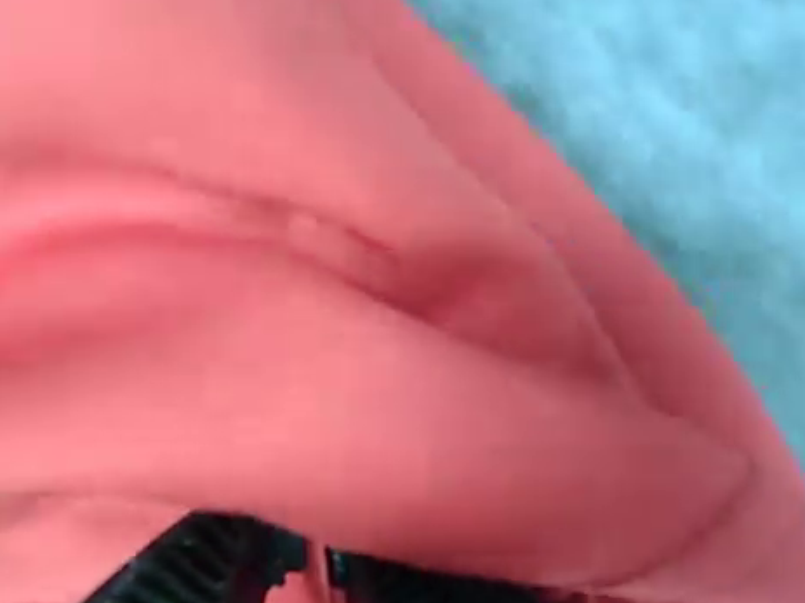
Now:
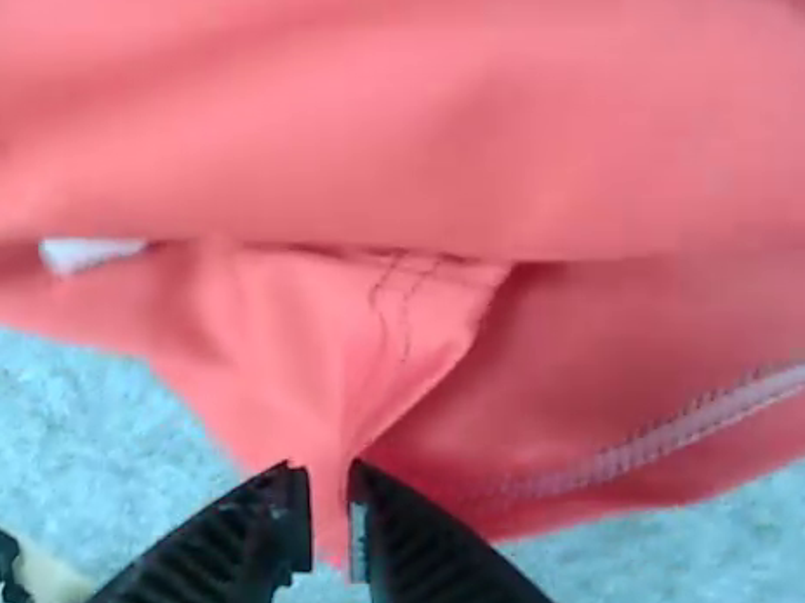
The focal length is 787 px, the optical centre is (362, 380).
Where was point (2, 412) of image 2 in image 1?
out of view
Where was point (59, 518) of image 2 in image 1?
out of view
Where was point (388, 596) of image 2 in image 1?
on the gripper
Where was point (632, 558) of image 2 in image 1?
out of view
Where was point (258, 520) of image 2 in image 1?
on the gripper
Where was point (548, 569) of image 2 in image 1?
out of view
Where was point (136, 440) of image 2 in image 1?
out of view
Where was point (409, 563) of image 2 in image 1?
on the gripper
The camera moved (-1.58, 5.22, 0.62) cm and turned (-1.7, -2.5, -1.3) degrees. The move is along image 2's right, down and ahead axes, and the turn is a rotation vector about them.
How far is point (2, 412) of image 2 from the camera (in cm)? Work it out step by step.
Same point in image 1: out of view, so can't triangulate
Depth by eye ≈ 21.4 cm
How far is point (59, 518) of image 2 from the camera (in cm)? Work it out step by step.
Same point in image 1: out of view, so can't triangulate
Depth by eye ≈ 23.6 cm
